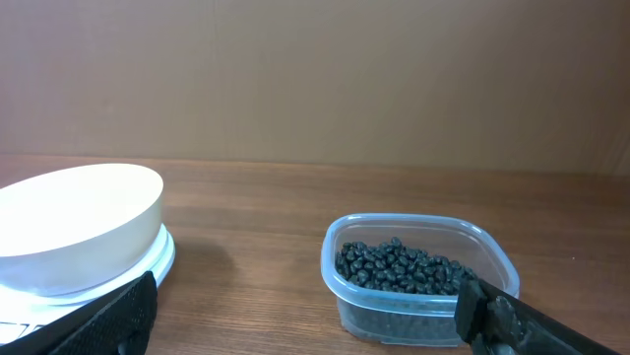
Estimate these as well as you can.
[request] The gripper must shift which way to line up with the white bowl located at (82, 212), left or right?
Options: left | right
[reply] left
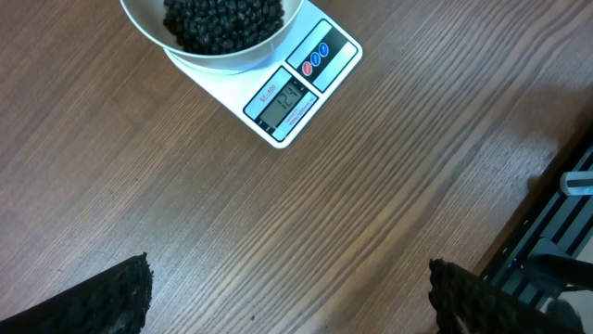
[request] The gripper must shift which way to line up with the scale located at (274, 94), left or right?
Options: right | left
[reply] left
